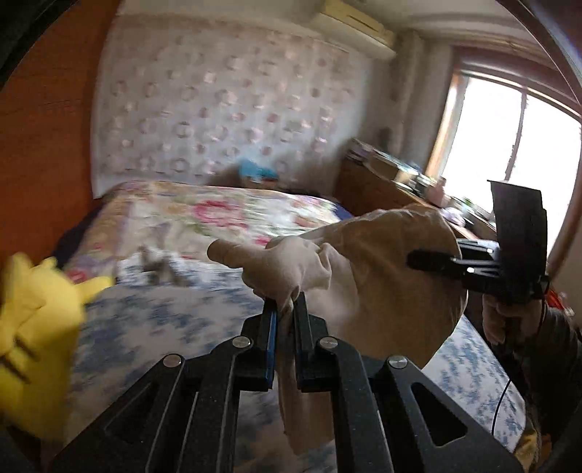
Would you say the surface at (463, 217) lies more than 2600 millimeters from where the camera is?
No

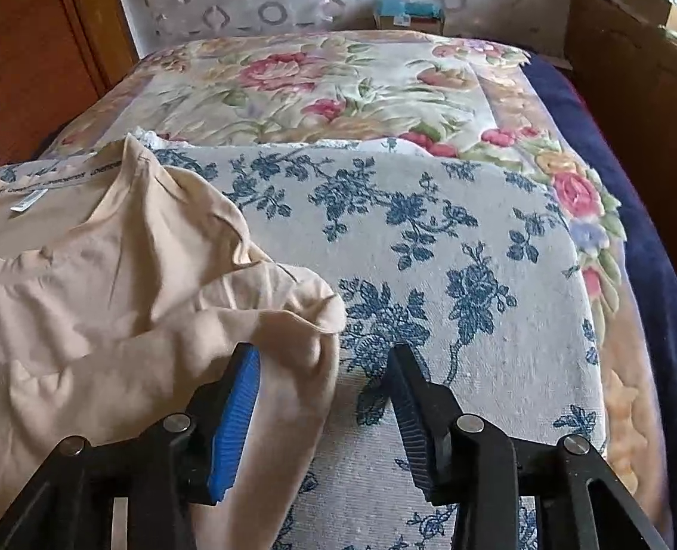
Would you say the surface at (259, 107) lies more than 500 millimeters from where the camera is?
Yes

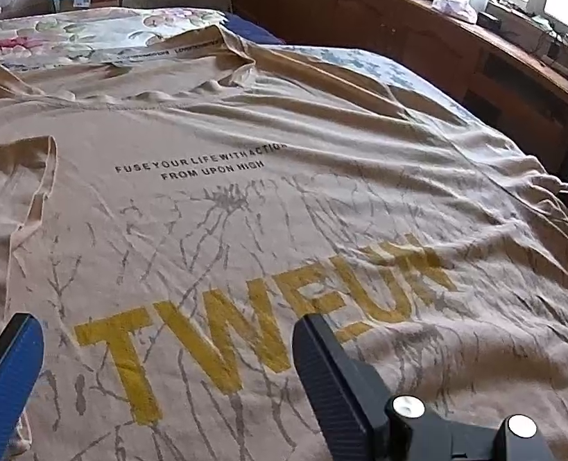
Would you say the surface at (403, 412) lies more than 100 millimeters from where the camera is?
No

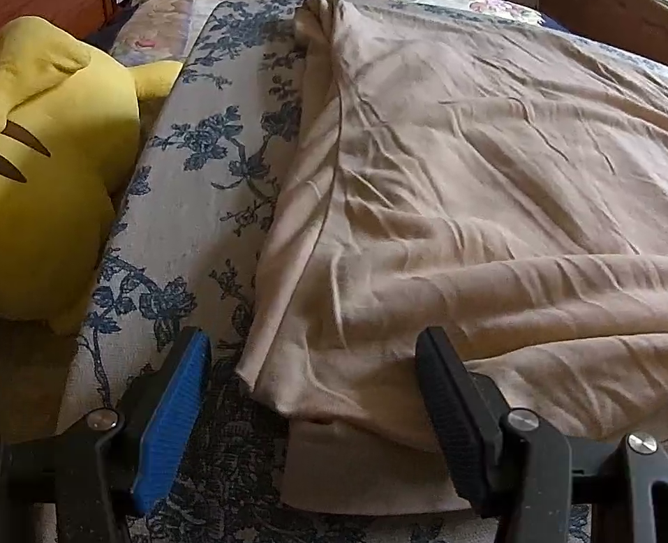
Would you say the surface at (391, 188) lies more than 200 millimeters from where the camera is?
No

